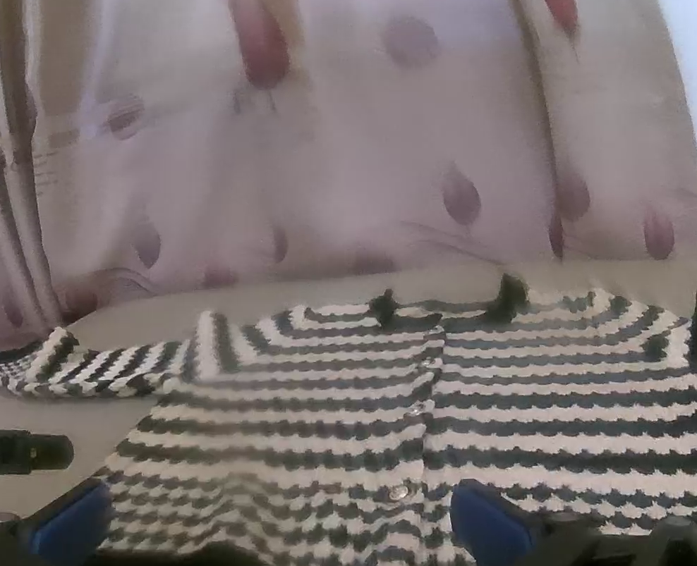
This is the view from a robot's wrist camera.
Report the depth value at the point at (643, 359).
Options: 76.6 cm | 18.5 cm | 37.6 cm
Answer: 37.6 cm
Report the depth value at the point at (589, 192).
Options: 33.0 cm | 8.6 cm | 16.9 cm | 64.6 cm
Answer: 64.6 cm
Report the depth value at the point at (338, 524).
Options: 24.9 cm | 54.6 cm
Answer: 24.9 cm
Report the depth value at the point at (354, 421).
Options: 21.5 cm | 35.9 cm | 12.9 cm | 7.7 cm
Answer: 35.9 cm
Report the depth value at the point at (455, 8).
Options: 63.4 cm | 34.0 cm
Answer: 63.4 cm
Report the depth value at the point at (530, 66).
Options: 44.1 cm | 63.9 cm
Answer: 63.9 cm
